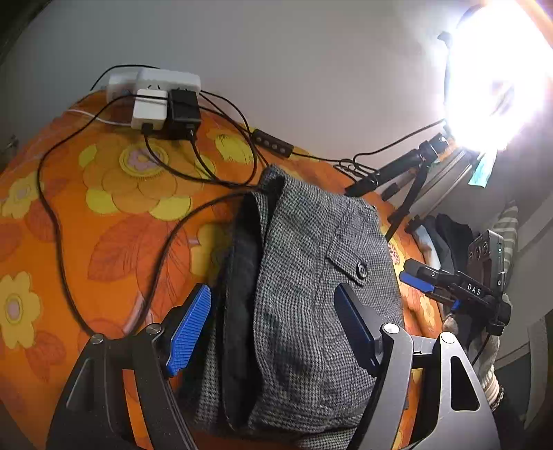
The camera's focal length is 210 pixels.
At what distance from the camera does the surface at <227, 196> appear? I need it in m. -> around 0.223 m
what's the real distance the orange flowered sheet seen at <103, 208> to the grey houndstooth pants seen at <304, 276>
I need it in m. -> around 0.185 m
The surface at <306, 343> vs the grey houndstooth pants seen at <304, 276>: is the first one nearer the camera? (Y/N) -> Y
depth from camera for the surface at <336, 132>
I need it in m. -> around 0.357 m
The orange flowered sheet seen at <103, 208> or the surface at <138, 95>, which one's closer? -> the orange flowered sheet seen at <103, 208>
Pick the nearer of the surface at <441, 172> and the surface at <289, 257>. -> the surface at <289, 257>
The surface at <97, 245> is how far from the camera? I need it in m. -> around 0.128 m
